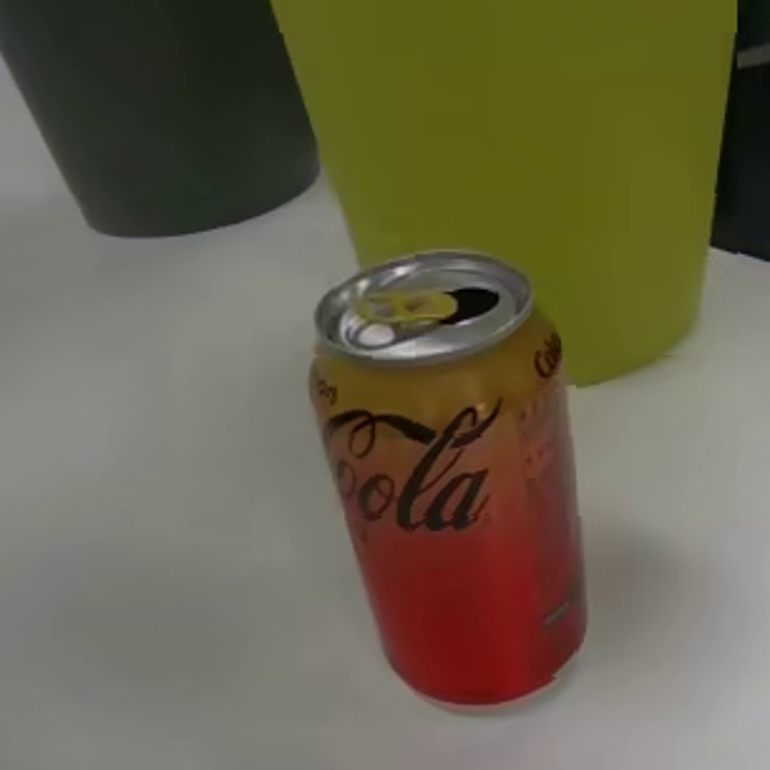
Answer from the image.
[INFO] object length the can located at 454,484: 132 mm
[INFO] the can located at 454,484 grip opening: 63 mm
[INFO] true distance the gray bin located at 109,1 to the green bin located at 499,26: 306 mm
